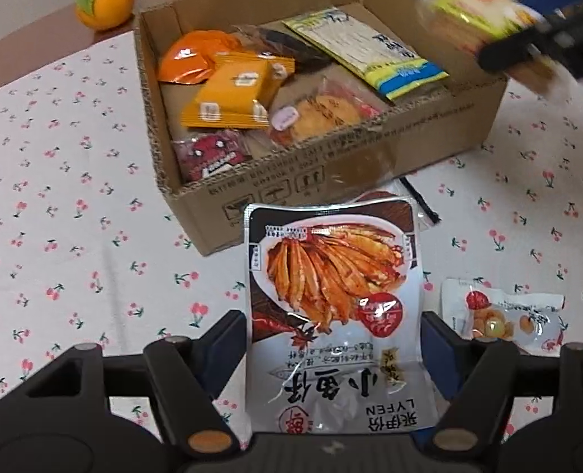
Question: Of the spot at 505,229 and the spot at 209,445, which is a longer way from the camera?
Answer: The spot at 505,229

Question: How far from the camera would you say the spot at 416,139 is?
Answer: Around 27.8 centimeters

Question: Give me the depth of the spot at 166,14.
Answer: Around 36.4 centimeters

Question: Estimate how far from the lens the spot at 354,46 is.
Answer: Around 35.8 centimeters

